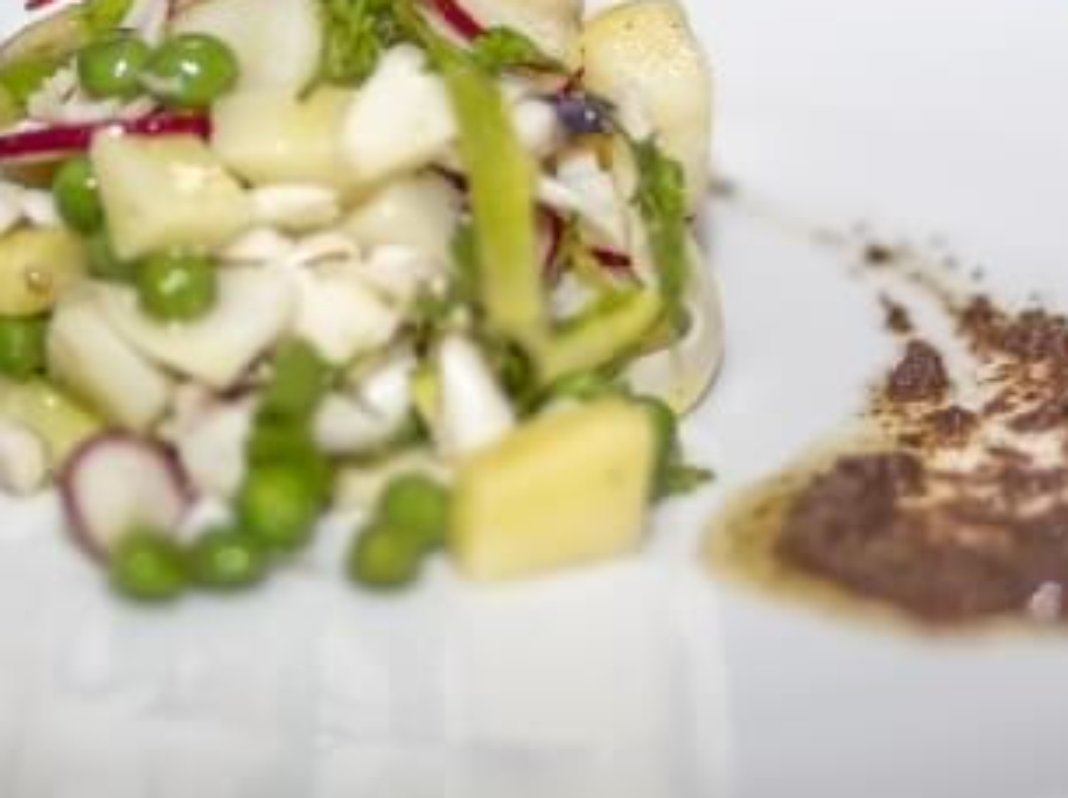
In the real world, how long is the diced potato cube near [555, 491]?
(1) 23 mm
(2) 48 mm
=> 1
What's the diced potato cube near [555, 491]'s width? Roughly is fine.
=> 15 mm.
